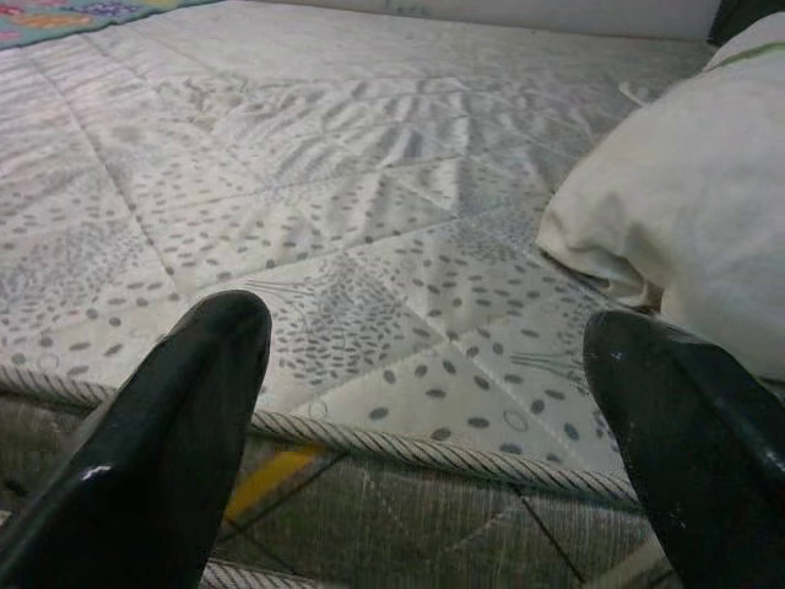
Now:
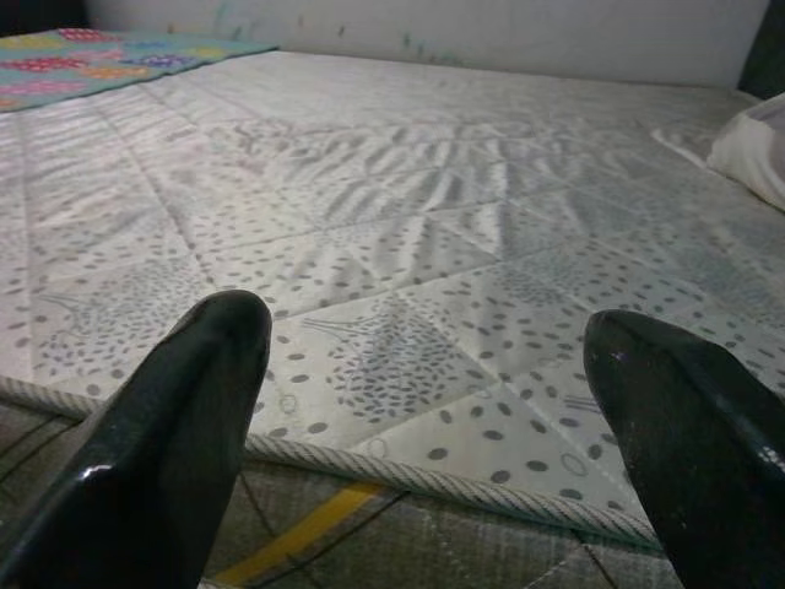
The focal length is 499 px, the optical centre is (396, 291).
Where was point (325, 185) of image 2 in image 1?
[279, 143]
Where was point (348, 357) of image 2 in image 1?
[292, 319]
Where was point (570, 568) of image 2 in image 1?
[508, 521]
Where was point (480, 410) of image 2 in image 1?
[424, 369]
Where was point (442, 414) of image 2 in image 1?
[385, 373]
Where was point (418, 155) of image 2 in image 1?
[378, 110]
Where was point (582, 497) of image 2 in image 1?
[521, 452]
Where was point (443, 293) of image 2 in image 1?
[394, 252]
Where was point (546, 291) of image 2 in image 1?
[500, 248]
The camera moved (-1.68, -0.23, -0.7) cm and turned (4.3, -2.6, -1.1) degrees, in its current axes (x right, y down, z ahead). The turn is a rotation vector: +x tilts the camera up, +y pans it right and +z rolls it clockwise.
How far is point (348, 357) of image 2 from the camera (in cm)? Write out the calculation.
Same point in image 1: (292, 319)
Lens distortion: small
Corrected for the turn = (292, 319) rotated by (-4.3, 2.6, 1.1) degrees = (314, 355)
Shift in x = 314 − 348 = -34 px
Pixels from centre = 314 − 396 = -82 px
Depth = (focal length × move right − pixels from centre × move ahead) / shift = (499 × (-1.68) − (-82) × (-0.7)) / (-34) = (-838.32 − 57.4) / (-34) = -895.72 / (-34) = 26.3 cm
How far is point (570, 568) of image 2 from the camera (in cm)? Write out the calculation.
Same point in image 1: (508, 521)
Lens distortion: small
Corrected for the turn = (508, 521) rotated by (-4.3, 2.6, 1.1) degrees = (532, 574)
Shift in x = 532 − 570 = -38 px
Pixels from centre = 532 − 396 = 136 px
Depth = (focal length × move right − pixels from centre × move ahead) / shift = (499 × (-1.68) − 136 × (-0.7)) / (-38) = (-838.32 − (-95.2)) / (-38) = -743.12 / (-38) = 19.6 cm
